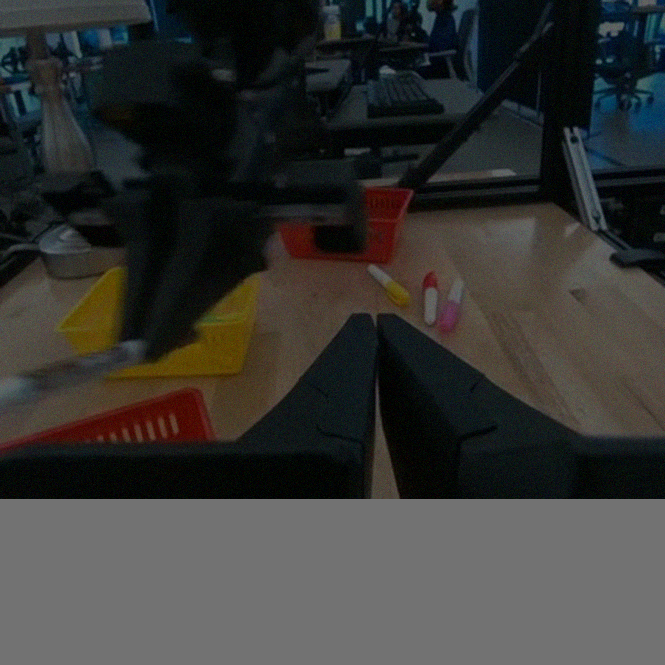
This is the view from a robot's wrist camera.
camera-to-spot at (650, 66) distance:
413.4 centimetres
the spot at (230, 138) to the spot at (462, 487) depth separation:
19.9 centimetres
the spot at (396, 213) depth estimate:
63.7 centimetres
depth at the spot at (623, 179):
74.4 centimetres
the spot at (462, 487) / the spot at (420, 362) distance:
2.5 centimetres
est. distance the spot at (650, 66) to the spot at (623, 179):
425.4 centimetres
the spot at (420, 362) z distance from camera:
8.0 centimetres
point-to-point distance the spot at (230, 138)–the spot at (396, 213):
40.3 centimetres
